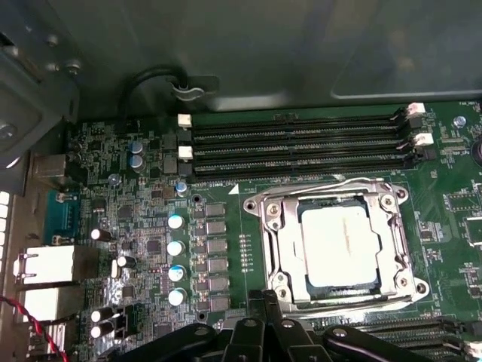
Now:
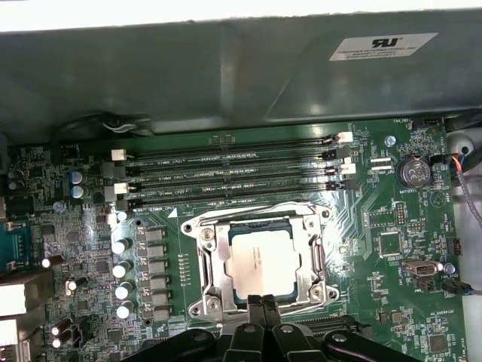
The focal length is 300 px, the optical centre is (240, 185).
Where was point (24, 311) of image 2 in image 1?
[70, 279]
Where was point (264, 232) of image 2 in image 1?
[337, 208]
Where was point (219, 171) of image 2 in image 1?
[284, 145]
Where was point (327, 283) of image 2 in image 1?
[413, 273]
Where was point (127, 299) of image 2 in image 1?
[180, 285]
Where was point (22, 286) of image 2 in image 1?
[71, 247]
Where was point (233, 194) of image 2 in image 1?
[300, 171]
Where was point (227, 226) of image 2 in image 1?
[295, 202]
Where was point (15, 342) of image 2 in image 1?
[54, 319]
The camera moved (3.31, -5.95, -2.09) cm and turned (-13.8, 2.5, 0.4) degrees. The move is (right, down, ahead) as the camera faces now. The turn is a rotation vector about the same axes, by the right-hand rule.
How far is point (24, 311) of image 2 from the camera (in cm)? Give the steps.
Same point in image 1: (70, 279)
Lens distortion: small
Without the rotation = (70, 279) rotated by (13.8, -2.5, -0.4) degrees = (61, 206)
Disparity in y = 206 - 311 = -105 px
Pixels from centre = 206 - 185 = 21 px
Depth = (focal length * move down - pixels from centre * move ahead) / disparity = (300 * (-5.95) - 21 * (-2.09)) / (-105) = (-1785 - (-43.89)) / (-105) = -1741.11 / (-105) = 16.6 cm
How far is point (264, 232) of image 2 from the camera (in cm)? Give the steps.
Same point in image 1: (337, 208)
Lens distortion: small
Without the rotation = (337, 208) rotated by (13.8, -2.5, -0.4) degrees = (324, 135)
Disparity in y = 135 - 232 = -97 px
Pixels from centre = 135 - 185 = -50 px
Depth = (focal length * move down - pixels from centre * move ahead) / disparity = (300 * (-5.95) - (-50) * (-2.09)) / (-97) = (-1785 - 104.5) / (-97) = -1889.5 / (-97) = 19.5 cm
